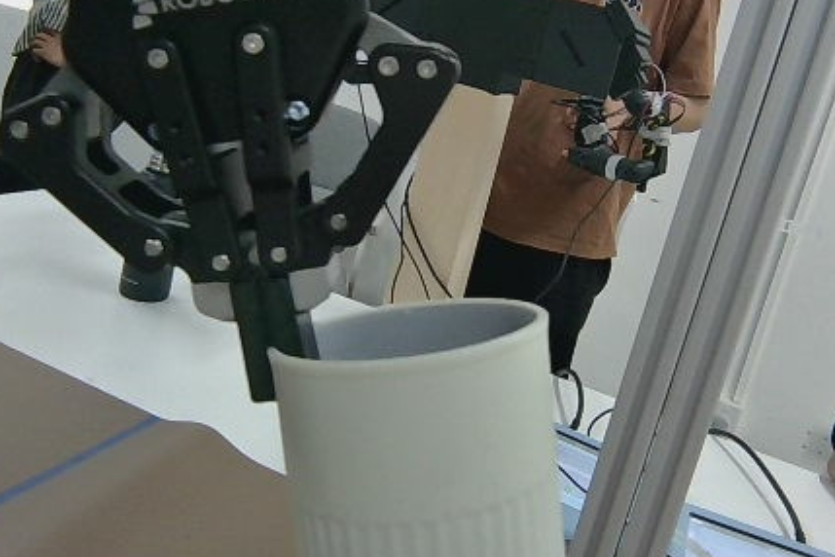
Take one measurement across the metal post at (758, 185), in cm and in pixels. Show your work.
Physical span ≈ 6.7 cm
Edges: (692, 164), (798, 198)
Apparent span = √((798 - 692)² + (198 - 164)²) = 111 px
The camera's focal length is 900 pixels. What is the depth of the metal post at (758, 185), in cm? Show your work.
Distance = focal length × physical span / apparent span = 900 × 6.7 / 111 = 54.3 cm
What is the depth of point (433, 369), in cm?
19.9
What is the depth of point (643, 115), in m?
1.246
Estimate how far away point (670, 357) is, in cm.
58.5
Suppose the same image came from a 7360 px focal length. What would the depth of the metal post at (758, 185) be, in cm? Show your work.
Distance = focal length × physical span / apparent span = 7360 × 6.7 / 111 = 444.3 cm
